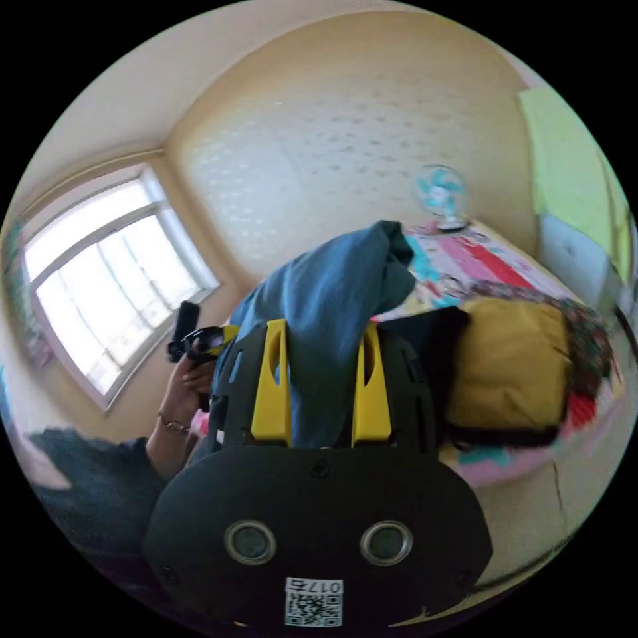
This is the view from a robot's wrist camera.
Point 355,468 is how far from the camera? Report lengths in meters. 0.044
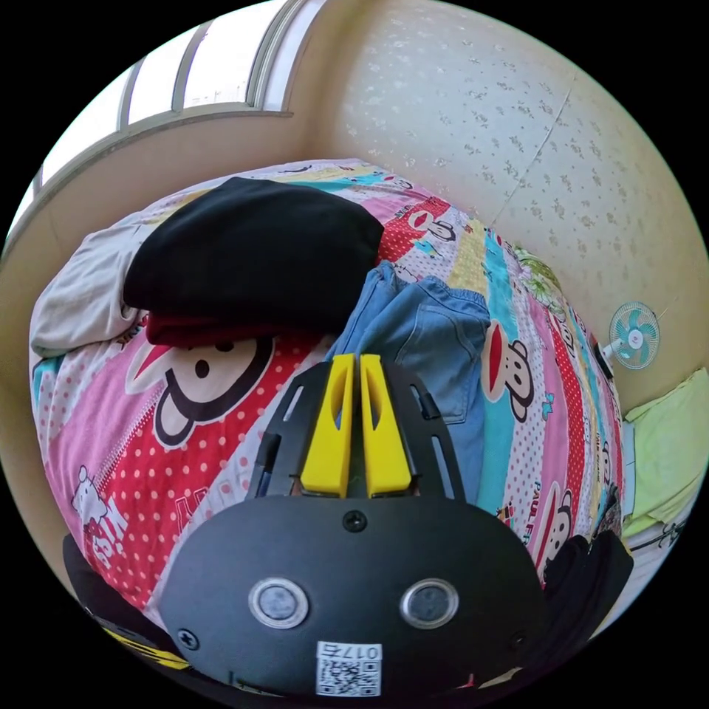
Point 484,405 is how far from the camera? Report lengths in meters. 0.277
